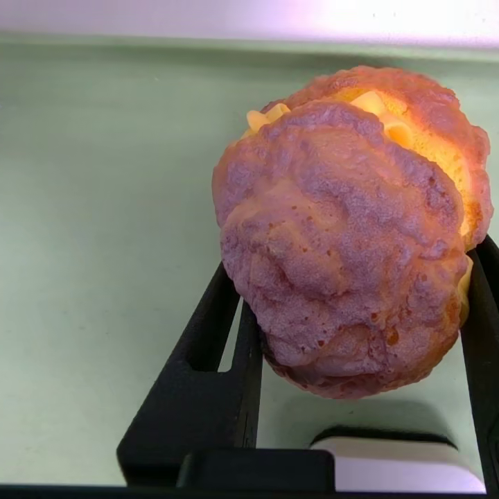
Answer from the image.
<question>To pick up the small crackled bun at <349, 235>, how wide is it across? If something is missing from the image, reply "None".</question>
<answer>~6.7 centimetres.</answer>
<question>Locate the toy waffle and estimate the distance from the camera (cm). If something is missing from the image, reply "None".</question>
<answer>None</answer>
